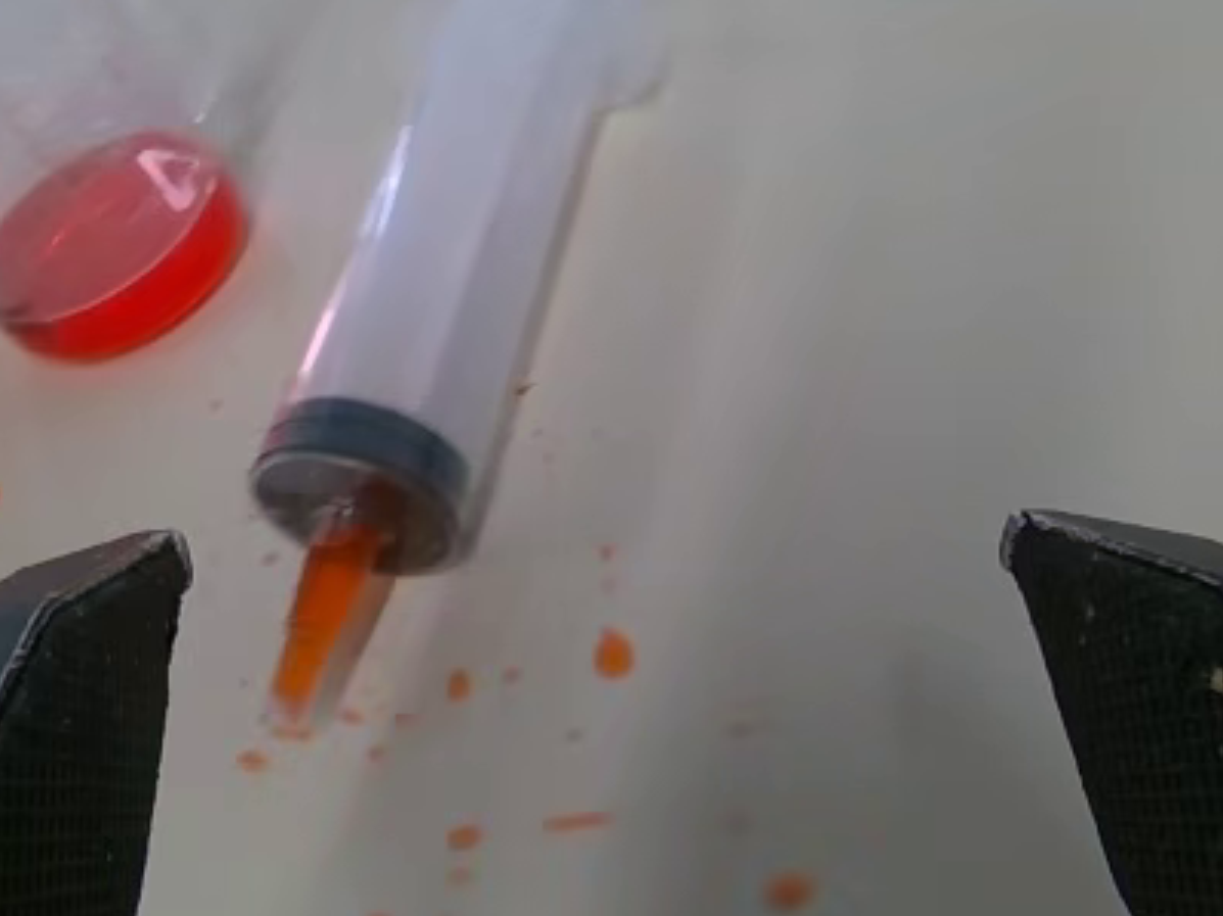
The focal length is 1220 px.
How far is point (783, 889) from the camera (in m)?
0.156
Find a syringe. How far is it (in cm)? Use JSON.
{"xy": [381, 448], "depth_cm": 19.4}
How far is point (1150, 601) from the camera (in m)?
0.082
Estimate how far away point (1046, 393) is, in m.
0.182
